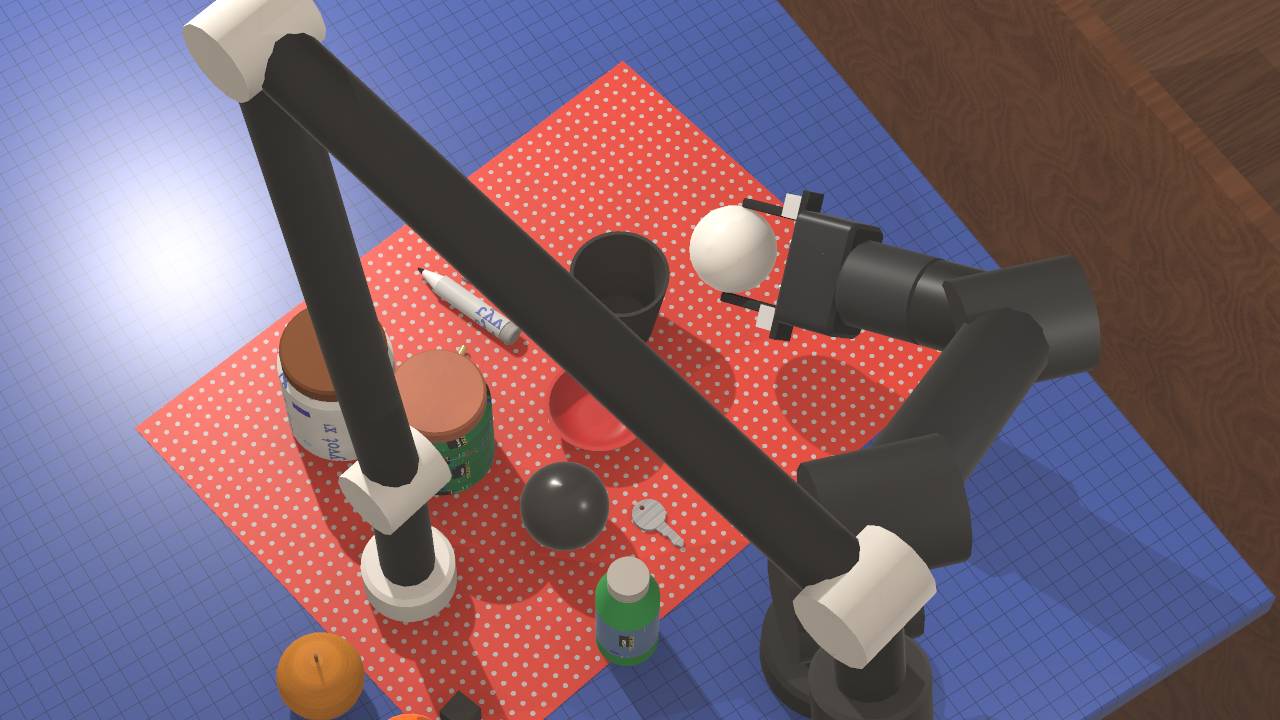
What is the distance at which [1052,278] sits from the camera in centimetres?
182.8

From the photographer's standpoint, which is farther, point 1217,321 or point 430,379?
point 1217,321

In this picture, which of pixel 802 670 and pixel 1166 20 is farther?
pixel 1166 20

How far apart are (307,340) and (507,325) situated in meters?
0.18

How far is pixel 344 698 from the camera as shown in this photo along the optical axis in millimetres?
1888

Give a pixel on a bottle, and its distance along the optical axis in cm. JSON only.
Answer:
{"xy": [627, 612], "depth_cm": 187.4}

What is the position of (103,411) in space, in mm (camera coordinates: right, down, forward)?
(-413, 40, 2044)

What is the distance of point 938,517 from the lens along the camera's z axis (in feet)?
5.36

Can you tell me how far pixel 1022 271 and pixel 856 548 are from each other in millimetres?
470

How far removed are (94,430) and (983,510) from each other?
26.85 inches

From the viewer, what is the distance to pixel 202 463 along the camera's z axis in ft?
6.64

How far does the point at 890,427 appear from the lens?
170.8 centimetres

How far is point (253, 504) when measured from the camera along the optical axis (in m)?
2.01

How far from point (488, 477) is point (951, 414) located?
1.459 ft

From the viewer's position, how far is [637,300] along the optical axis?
6.865 ft

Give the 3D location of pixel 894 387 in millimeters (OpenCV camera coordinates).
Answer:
(198, 21, 2062)

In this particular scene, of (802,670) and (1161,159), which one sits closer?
(802,670)

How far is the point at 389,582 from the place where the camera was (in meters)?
1.94
